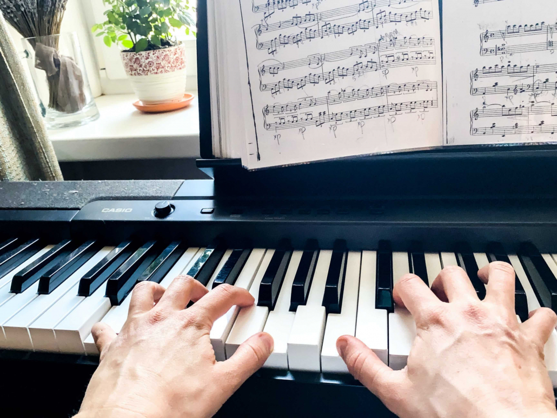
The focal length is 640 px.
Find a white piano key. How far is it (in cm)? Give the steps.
Location: (97, 311)
Opposite edges: (56, 340), (196, 248)
Size in pixels = √((196 - 56)² + (340 - 248)²) = 168 px
Actual size ≈ 14.5 cm
Depth = focal length × actual size / size in pixels = 640 × 14.5 / 168 = 55.2 cm
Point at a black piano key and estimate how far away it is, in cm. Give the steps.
Location: (518, 288)
Opposite edges: (492, 242), (527, 318)
Size in pixels = √((527 - 492)² + (318 - 242)²) = 84 px
Actual size ≈ 7.0 cm
Depth = focal length × actual size / size in pixels = 640 × 7.0 / 84 = 53.3 cm
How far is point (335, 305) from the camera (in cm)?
54.5
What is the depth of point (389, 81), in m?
0.579
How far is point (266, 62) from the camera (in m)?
0.587
